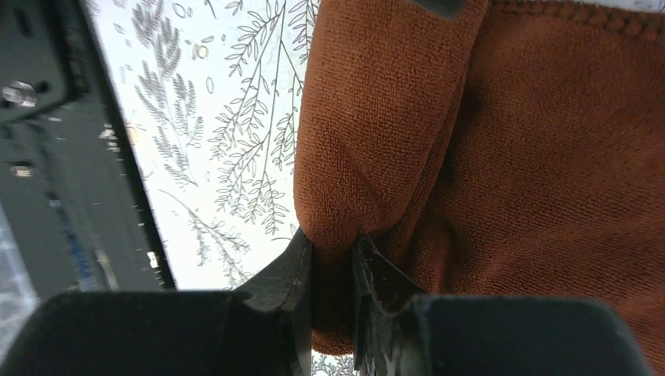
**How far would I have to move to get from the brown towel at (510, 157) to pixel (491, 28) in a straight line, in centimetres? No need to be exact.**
5 cm

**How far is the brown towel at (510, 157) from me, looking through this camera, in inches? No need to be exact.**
5 in

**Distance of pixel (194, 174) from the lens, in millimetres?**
186 mm

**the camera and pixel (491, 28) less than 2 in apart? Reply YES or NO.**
NO

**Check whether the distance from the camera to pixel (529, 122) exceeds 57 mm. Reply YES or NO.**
YES

